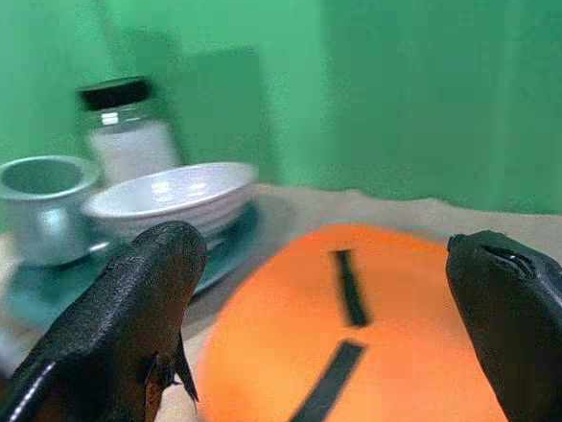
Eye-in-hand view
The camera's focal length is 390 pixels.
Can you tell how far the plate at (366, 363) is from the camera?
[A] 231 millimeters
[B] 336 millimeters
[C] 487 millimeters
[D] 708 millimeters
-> [A]
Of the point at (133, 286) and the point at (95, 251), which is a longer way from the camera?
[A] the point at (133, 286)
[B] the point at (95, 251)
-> [B]
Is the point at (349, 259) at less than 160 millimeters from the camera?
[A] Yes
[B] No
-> [B]
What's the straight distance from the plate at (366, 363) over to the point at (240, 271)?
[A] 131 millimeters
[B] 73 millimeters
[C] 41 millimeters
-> [A]
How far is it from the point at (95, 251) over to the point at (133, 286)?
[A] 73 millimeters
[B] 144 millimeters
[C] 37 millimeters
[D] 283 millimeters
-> [D]
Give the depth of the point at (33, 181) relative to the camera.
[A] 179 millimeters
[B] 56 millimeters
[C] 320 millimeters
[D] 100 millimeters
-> [C]
